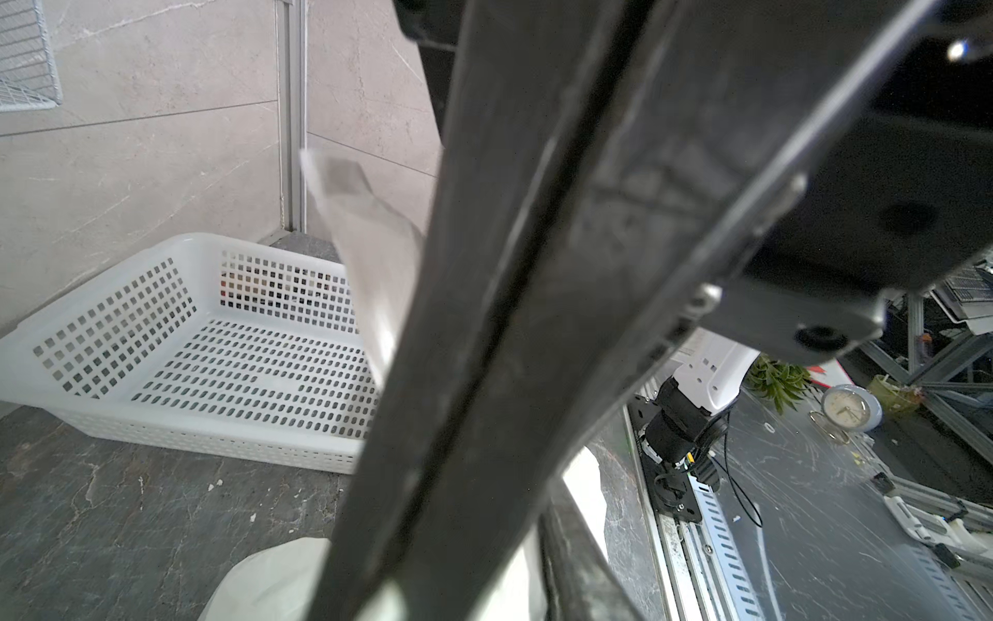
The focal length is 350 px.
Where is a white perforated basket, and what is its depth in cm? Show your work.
Position in the image: (201, 350)
Edges: (177, 448), (208, 234)
Apparent size = √((208 - 177)² + (448 - 234)²) = 216 px
Actual size ≈ 26.0 cm
Distance = focal length × actual size / apparent size = 350 × 26.0 / 216 = 42.1 cm
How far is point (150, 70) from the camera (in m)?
0.426
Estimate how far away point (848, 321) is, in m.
0.064
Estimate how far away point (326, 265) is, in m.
0.494
